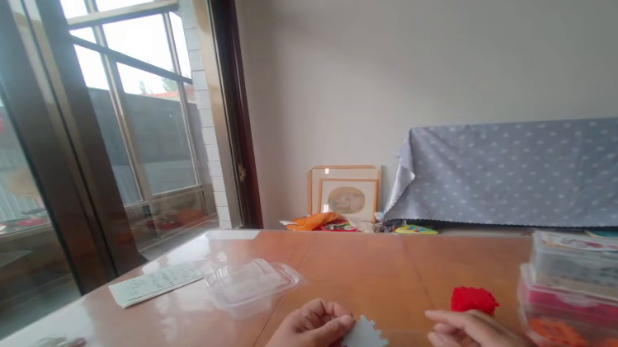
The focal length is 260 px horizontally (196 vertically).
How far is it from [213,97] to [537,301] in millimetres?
1734

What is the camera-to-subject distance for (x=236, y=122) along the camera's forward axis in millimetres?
1597

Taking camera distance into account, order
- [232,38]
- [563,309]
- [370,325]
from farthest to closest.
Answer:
[232,38], [563,309], [370,325]

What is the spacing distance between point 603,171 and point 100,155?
84.41 inches

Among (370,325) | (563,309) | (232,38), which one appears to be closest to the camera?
(370,325)

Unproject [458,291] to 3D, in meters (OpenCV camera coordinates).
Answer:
(0.253, 0.266, 0.412)

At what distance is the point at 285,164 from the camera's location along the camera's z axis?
188.6cm

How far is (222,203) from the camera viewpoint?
6.166 ft

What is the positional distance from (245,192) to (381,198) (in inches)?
34.82

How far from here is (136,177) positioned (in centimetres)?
271.2

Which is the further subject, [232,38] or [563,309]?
[232,38]

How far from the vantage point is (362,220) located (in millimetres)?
1592

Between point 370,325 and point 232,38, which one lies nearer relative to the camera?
point 370,325

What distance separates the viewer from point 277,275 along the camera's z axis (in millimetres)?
518

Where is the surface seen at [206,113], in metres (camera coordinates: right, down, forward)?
(-0.624, -0.478, 1.693)

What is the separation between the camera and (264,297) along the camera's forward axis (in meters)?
0.49

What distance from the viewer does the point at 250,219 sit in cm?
173.8

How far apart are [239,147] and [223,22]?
31.91 inches

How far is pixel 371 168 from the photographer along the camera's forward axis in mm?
1723

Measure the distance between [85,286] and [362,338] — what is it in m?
0.90

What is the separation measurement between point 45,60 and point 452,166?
1636 mm

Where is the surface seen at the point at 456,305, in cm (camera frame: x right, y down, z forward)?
(24.3, 28.9, 39.5)
